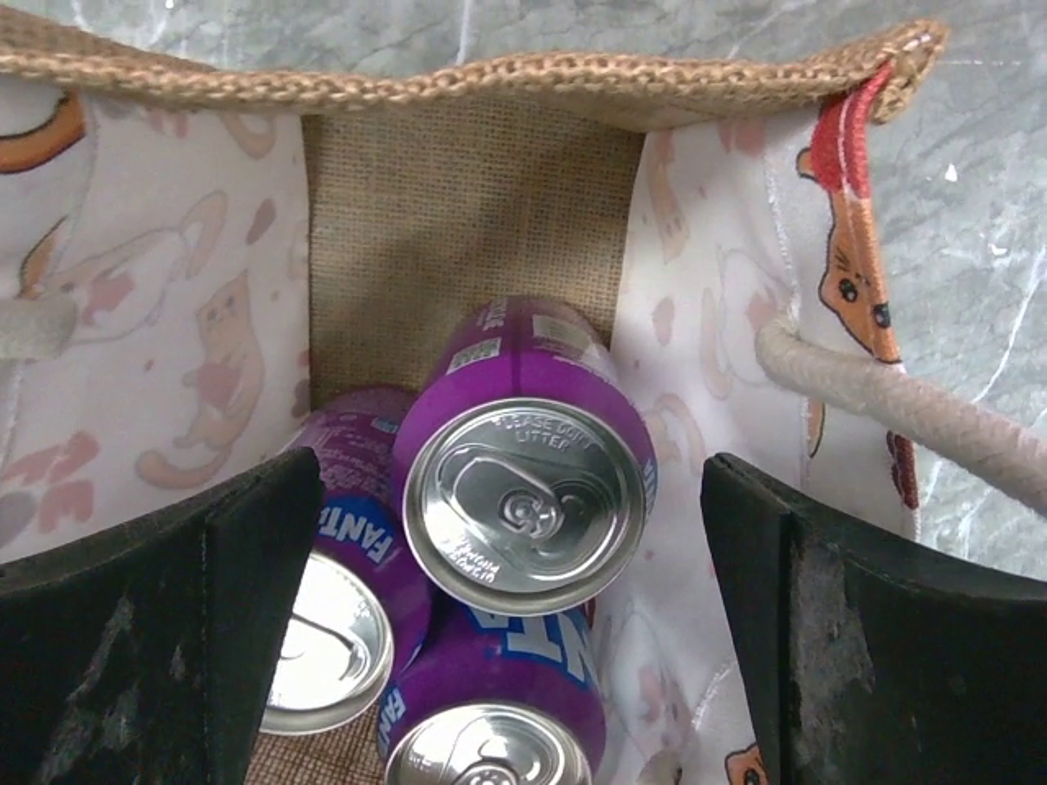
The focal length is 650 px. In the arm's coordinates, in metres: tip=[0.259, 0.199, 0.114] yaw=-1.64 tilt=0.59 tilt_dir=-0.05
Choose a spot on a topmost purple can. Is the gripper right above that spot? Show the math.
Topmost purple can: pixel (524, 491)
Spot straight below the gripper: (522, 460)
Gap right in the image ≈ 0.000 m
Gap up in the image ≈ -0.004 m
Image right, in the arm's axes = (cos(yaw), sin(yaw)) = (cos(-1.64), sin(-1.64)) = (-0.069, -0.998)
Image up, in the arm's axes = (-sin(yaw), cos(yaw)) = (0.998, -0.069)
Move = gap right * image right + gap up * image up = 0.000 * (-0.069, -0.998) + (-0.004) * (0.998, -0.069) = (-0.004, 0.000) m
New position = tip + move = (0.259, 0.199) + (-0.004, 0.000) = (0.255, 0.199) m
Length of the move = sqrt((-0.004)^2 + 0.000^2) = 0.004 m
Lined up (within 0.02 m)? 0.004 < 0.02, so yes
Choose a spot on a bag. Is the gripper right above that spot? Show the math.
Bag: pixel (475, 197)
Spot straight below the gripper: (522, 460)
Gap right in the image ≈ -0.021 m
Gap up in the image ≈ 0.059 m
Image right, in the arm's axes = (cos(yaw), sin(yaw)) = (cos(-1.64), sin(-1.64)) = (-0.069, -0.998)
Image up, in the arm's axes = (-sin(yaw), cos(yaw)) = (0.998, -0.069)
Move = gap right * image right + gap up * image up = -0.021 * (-0.069, -0.998) + 0.059 * (0.998, -0.069) = (0.060, 0.017) m
New position = tip + move = (0.259, 0.199) + (0.060, 0.017) = (0.319, 0.216) m
Length of the move = sqrt(0.060^2 + 0.017^2) = 0.062 m
Lined up (within 0.02 m)? 0.062 >= 0.02, so no
